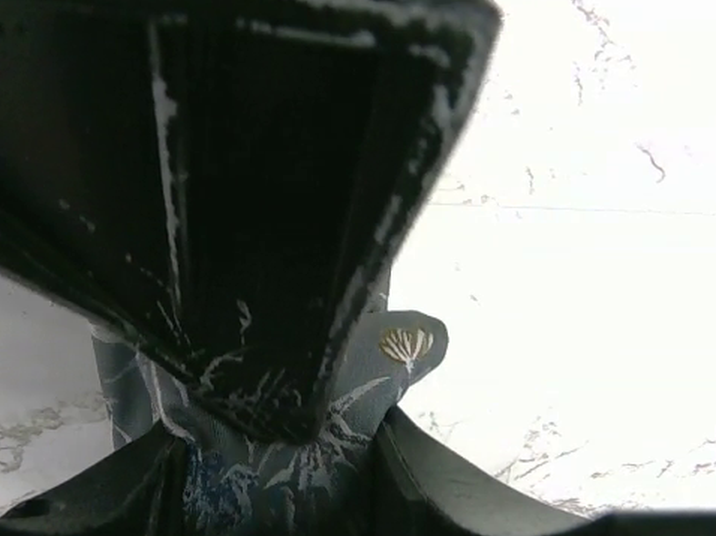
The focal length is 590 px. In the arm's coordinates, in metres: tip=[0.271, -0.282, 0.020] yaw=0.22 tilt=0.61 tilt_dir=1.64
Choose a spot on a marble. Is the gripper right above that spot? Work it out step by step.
Marble: pixel (584, 250)
Where the gripper would land: (285, 394)
Error right in the picture ≈ 0.086 m
Error up in the picture ≈ 0.032 m
Picture right, in the arm's axes = (cos(yaw), sin(yaw)) = (cos(0.22), sin(0.22)) = (0.976, 0.218)
Picture up, in the arm's axes = (-sin(yaw), cos(yaw)) = (-0.218, 0.976)
Move = error right * picture right + error up * picture up = 0.086 * (0.976, 0.218) + 0.032 * (-0.218, 0.976) = (0.077, 0.050) m
New position = tip + move = (0.271, -0.282) + (0.077, 0.050) = (0.348, -0.232) m
Distance to move = sqrt(0.077^2 + 0.050^2) = 0.092 m
Lined up (within 0.02 m)? 0.092 >= 0.02, so no
